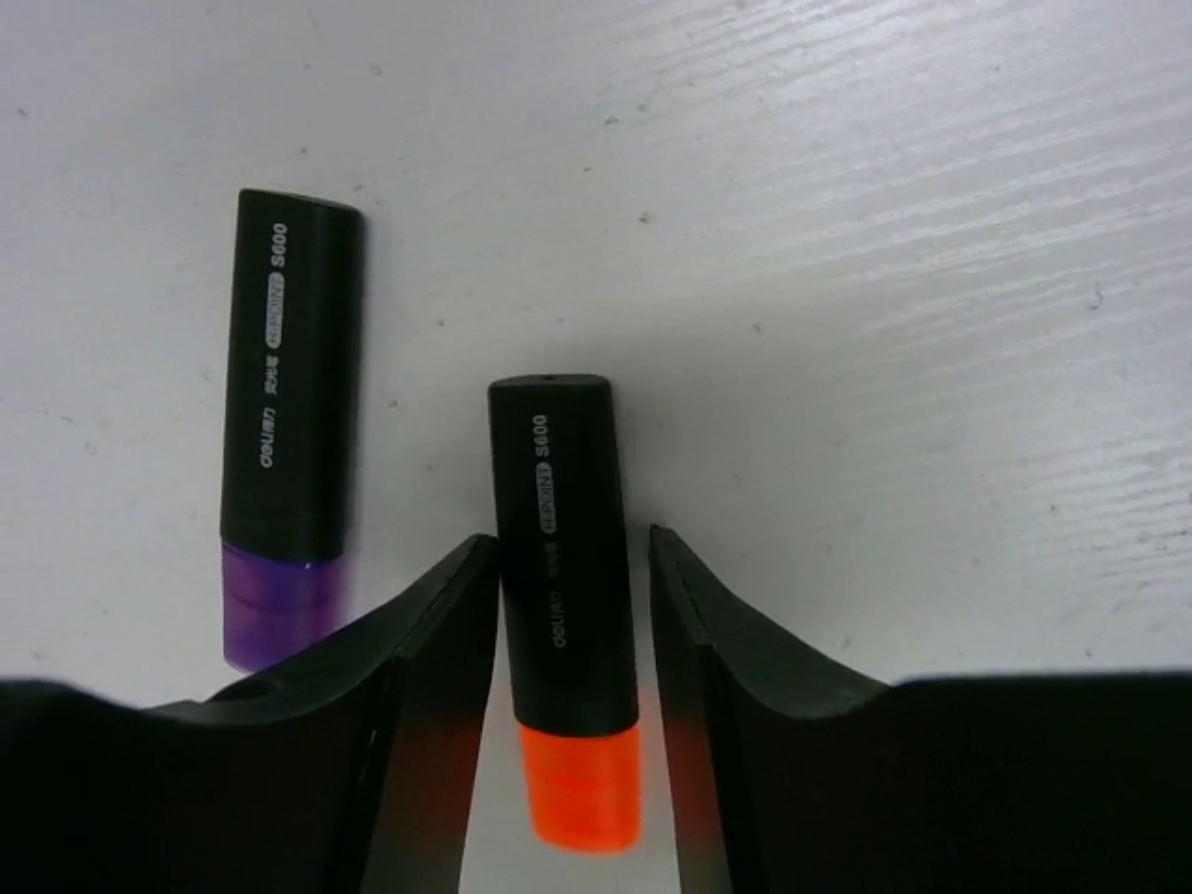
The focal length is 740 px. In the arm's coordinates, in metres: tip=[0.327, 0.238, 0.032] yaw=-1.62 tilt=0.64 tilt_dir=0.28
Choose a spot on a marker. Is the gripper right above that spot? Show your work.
Marker: pixel (300, 246)
Spot straight below the gripper: (574, 547)
Error right in the picture ≈ -0.048 m
Error up in the picture ≈ 0.061 m
Picture right, in the arm's axes = (cos(yaw), sin(yaw)) = (cos(-1.62), sin(-1.62)) = (-0.049, -0.999)
Picture up, in the arm's axes = (-sin(yaw), cos(yaw)) = (0.999, -0.049)
Move = error right × picture right + error up × picture up = -0.048 × (-0.049, -0.999) + 0.061 × (0.999, -0.049) = (0.063, 0.045) m
New position = tip + move = (0.327, 0.238) + (0.063, 0.045) = (0.390, 0.283) m
Length of the move = √(0.063² + 0.045²) = 0.077 m
Lined up (within 0.02 m)? 0.077 ≥ 0.02, so no
